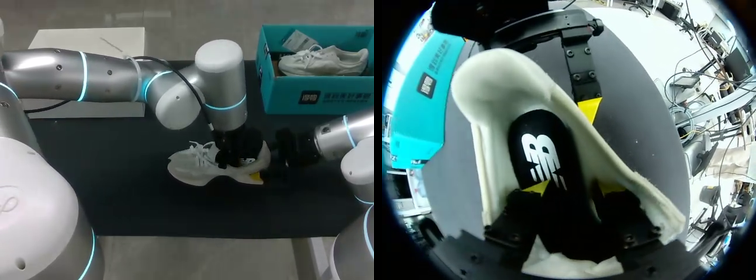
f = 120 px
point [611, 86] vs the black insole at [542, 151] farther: point [611, 86]
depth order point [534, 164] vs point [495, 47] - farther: point [534, 164]
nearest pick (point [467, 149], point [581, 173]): point [581, 173]
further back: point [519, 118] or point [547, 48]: point [547, 48]
